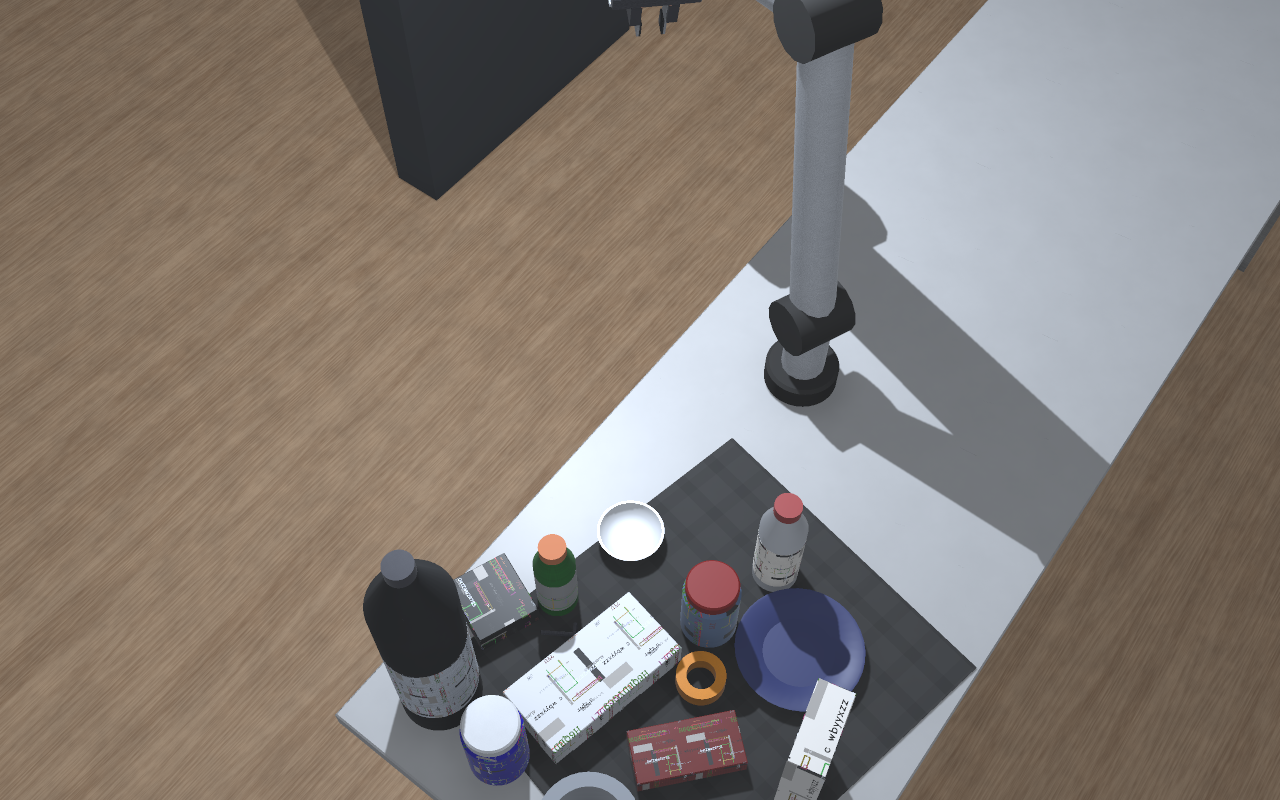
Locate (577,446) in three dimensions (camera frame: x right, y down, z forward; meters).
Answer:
(-0.115, 0.085, 2.334)

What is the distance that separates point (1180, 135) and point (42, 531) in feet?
6.47

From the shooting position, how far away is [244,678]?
2.09 m

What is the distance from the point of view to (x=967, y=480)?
4.997 feet

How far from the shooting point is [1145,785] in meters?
2.00

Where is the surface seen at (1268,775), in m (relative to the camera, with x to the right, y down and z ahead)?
(0.993, 0.593, 2.009)

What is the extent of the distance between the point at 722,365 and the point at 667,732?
49.1 centimetres

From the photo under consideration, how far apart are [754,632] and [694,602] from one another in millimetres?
114

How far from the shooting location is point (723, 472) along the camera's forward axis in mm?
1525

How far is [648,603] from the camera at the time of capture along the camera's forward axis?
56.38 inches

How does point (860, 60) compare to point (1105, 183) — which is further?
point (860, 60)

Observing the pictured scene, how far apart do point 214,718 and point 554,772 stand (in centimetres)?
94.7

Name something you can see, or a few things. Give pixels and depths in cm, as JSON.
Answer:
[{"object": "jar", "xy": [710, 603], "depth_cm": 132.2}]

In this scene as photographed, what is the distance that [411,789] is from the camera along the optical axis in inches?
78.37

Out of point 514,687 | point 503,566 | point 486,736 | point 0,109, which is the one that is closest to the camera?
point 486,736

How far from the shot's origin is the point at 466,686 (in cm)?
129.6

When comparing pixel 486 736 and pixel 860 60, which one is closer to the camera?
pixel 486 736

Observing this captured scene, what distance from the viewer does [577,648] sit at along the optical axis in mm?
1361
